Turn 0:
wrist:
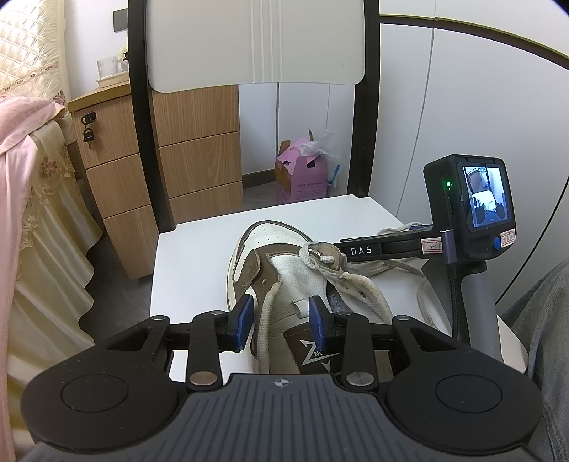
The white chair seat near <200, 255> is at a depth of 0.312m.
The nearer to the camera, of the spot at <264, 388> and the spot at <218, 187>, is the spot at <264, 388>.
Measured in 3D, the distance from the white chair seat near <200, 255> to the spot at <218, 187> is 0.423m.
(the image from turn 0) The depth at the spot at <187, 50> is 0.246m.
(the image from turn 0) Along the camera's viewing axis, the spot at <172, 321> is 0.237m out.
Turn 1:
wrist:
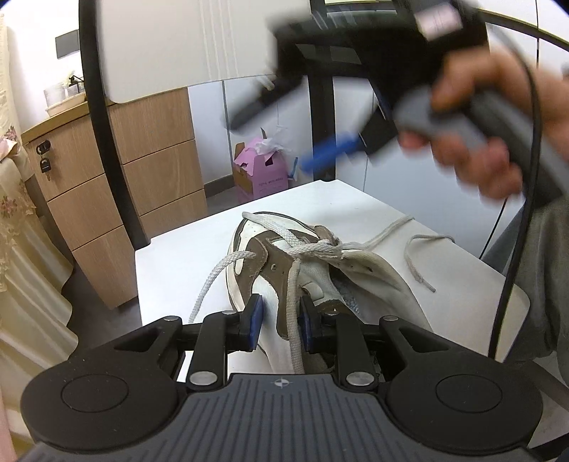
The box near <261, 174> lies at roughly 0.834m from the camera.
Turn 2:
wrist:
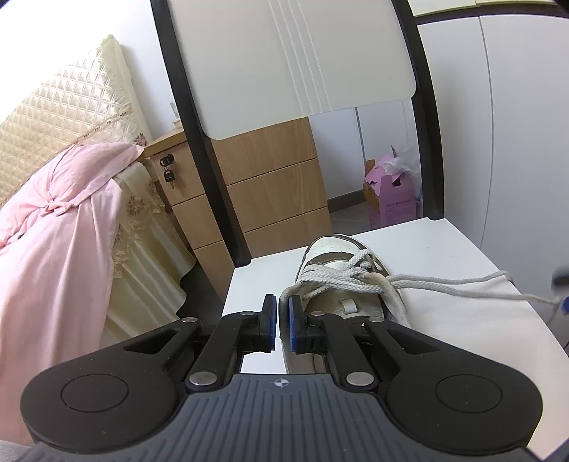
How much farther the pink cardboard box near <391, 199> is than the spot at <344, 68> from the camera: 0.494m.
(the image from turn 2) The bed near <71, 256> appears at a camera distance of 0.357m.
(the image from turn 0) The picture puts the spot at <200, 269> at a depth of 0.295m.
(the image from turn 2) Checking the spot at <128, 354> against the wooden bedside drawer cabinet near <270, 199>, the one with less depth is the spot at <128, 354>.
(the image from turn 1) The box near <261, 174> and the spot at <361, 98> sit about 0.399m from each other.
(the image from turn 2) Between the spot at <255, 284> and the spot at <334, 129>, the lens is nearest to the spot at <255, 284>.
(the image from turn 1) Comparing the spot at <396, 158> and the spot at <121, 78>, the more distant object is the spot at <396, 158>.
